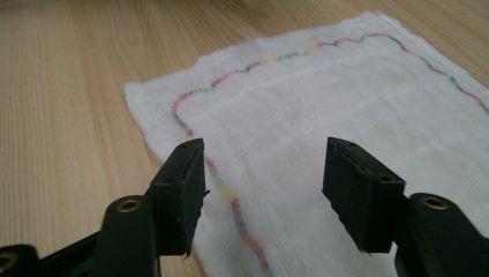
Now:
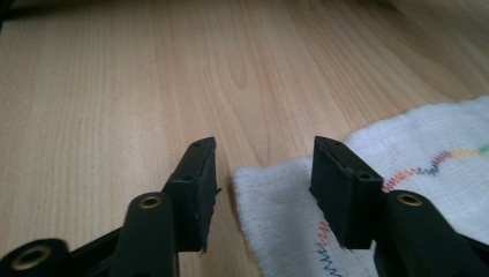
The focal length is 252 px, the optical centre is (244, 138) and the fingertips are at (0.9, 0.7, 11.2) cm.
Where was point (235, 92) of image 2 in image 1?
[129, 48]
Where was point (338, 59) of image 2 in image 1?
[199, 22]
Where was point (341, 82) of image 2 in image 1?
[200, 35]
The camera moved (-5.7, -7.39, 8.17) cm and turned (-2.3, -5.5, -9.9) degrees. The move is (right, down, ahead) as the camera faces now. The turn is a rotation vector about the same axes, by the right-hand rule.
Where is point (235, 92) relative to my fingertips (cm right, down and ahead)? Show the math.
Match in image 1: (129, 48)
Lens distortion: small
With the camera's turn undone = (129, 48) rotated by (2.3, 5.5, 9.9) degrees = (173, 24)
Disparity in y = 24 − 92 = -68 px
Pixels from centre = 24 − 138 = -114 px
Depth = (focal length × move down − pixels from centre × move ahead) / disparity = (252 × (-7.39) − (-114) × 8.17) / (-68) = (-1862.28 − (-931.38)) / (-68) = -930.9 / (-68) = 13.7 cm
Right of the camera = (x − centre x) × depth / focal length = (235 − 244) × 13.7 / 252 = -0.5 cm
Down from the camera = (y − centre y) × depth / focal length = (92 − 138) × 13.7 / 252 = -2.5 cm
From the fingertips = (right, down, depth) − fingertips = (-0.5, -2.5, 13.7) − (0.9, 0.7, 11.2) = (-1.4, -3.2, 2.5) cm
Between the fingers? no
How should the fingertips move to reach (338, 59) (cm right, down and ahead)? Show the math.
Match in image 1: (199, 22)
Lens distortion: small
With the camera's turn undone = (199, 22) rotated by (2.3, 5.5, 9.9) degrees = (244, 7)
Disparity in x = 244 − 338 = -94 px
Pixels from centre = 244 − 244 = 0 px
Depth = (focal length × move right − pixels from centre × move ahead) / disparity = (252 × (-5.7) − 0 × 8.17) / (-94) = (-1436.4 − 0) / (-94) = -1436.4 / (-94) = 15.3 cm
Right of the camera = (x − centre x) × depth / focal length = (338 − 244) × 15.3 / 252 = 5.7 cm
Down from the camera = (y − centre y) × depth / focal length = (59 − 138) × 15.3 / 252 = -4.8 cm
From the fingertips = (right, down, depth) − fingertips = (5.7, -4.8, 15.3) − (0.9, 0.7, 11.2) = (4.8, -5.5, 4.1) cm
Between the fingers? no
